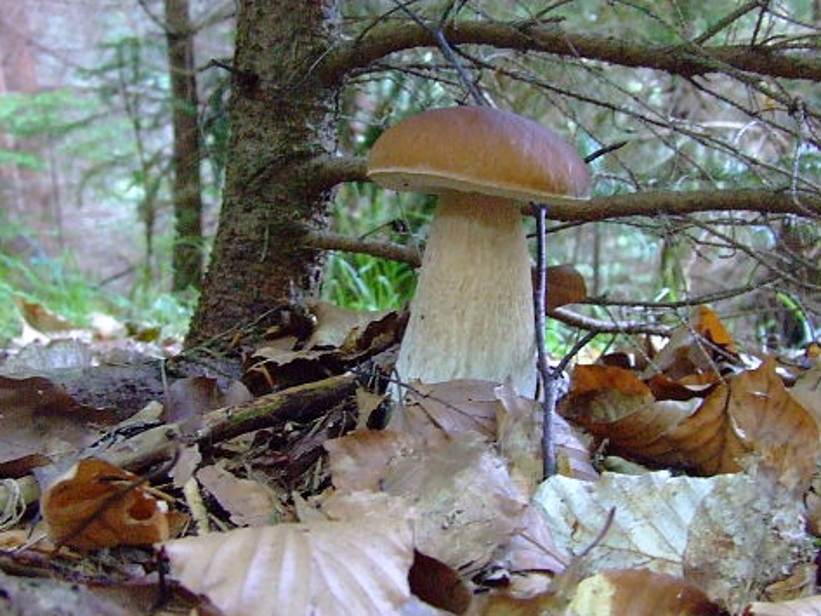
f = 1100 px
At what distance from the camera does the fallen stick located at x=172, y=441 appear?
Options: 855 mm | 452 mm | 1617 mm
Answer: 452 mm
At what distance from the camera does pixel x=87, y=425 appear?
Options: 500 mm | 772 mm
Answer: 500 mm
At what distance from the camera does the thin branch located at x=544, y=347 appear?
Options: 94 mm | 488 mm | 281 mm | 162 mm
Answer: 488 mm
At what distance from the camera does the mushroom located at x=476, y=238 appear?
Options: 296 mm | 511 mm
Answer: 511 mm
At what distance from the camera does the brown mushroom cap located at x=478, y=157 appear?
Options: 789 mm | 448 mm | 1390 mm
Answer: 448 mm
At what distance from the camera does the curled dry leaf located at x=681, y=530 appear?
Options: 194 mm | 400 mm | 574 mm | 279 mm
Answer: 400 mm
